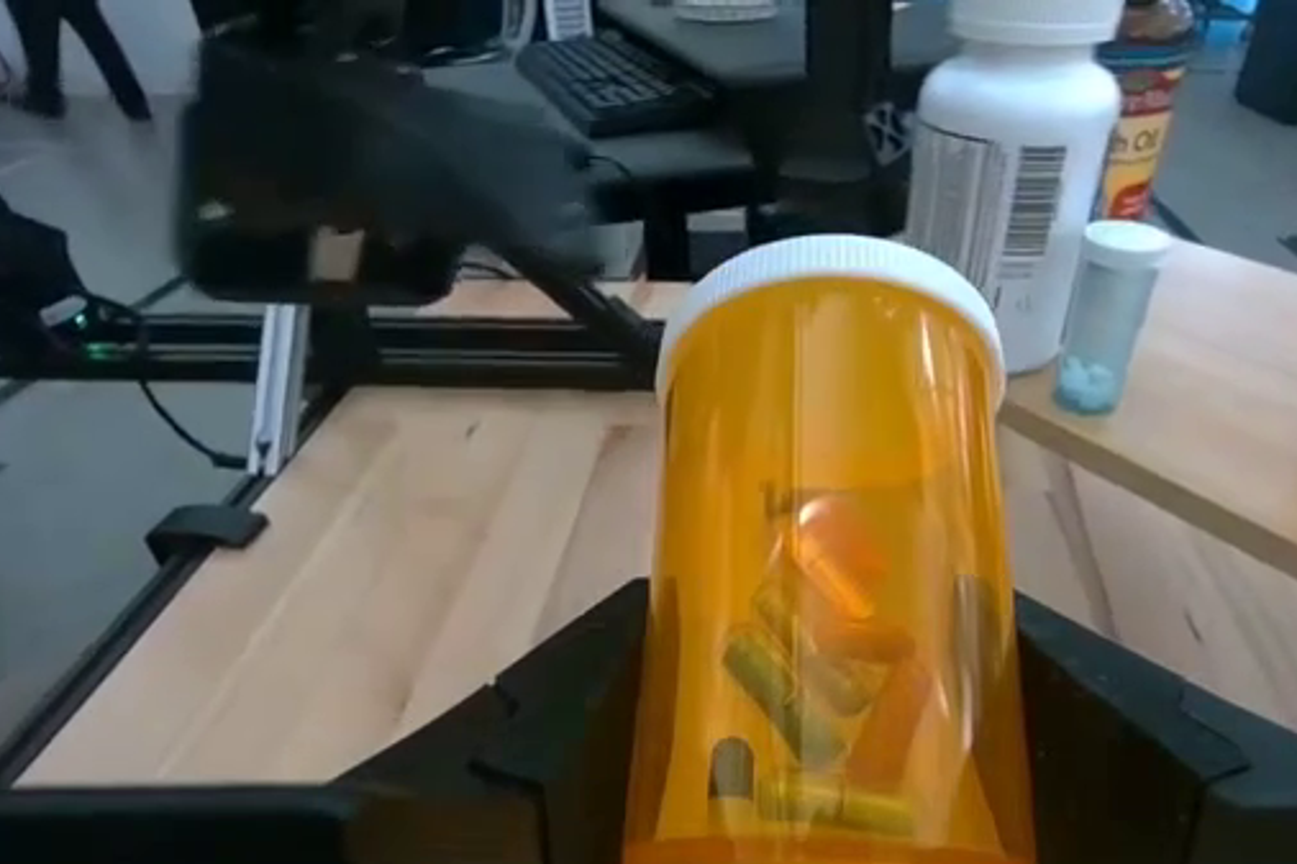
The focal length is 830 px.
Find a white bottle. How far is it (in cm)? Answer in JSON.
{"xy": [1018, 98], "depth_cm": 25.4}
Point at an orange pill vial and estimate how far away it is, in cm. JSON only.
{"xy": [831, 796], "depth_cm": 6.7}
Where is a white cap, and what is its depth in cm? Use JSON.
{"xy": [826, 255], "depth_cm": 9.3}
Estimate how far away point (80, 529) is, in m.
1.787
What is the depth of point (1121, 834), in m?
0.070
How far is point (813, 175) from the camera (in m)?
0.499
